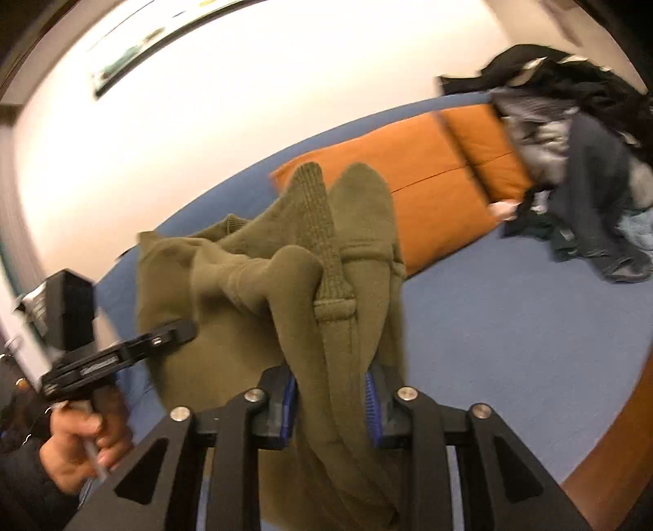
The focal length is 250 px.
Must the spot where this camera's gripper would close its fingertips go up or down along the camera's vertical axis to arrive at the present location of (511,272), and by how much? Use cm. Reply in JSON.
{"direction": "up", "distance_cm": 5.0}

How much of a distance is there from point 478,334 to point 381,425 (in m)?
0.346

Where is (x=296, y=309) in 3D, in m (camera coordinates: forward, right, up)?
(0.095, -0.011, -0.012)

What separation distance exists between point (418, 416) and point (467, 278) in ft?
1.536

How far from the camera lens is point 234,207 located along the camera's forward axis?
0.642 m

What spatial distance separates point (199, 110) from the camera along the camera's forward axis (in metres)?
0.628

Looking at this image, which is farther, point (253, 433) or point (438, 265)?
point (438, 265)

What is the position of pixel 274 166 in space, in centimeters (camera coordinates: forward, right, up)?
(63.1, -14.3, 31.6)

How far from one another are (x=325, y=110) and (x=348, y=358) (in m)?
0.881

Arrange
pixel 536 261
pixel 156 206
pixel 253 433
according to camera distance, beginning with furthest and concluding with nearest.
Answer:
pixel 156 206 → pixel 536 261 → pixel 253 433

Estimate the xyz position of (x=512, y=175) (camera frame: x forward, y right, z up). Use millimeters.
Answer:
(551, 578, 321)

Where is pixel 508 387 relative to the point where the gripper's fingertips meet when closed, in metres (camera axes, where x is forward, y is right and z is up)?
(0.102, 0.234, -0.102)

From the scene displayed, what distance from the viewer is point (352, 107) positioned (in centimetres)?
72.9

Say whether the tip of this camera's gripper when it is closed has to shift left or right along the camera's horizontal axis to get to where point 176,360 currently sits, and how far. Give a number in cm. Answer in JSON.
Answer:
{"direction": "left", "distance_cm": 12.3}

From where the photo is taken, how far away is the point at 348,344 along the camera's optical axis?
0.093 metres

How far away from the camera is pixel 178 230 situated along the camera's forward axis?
63.4 centimetres

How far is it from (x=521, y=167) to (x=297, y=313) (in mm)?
848

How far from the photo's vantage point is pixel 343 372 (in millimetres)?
90

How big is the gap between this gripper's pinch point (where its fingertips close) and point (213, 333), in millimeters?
99

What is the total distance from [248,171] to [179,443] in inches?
27.44

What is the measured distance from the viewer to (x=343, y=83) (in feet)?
2.278

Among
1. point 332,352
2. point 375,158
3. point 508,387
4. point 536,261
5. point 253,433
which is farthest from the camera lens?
point 375,158

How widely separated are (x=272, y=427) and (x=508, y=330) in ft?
1.244

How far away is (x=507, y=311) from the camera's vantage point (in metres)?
0.329

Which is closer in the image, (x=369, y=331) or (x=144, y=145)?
(x=369, y=331)

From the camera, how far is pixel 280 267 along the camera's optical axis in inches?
3.81
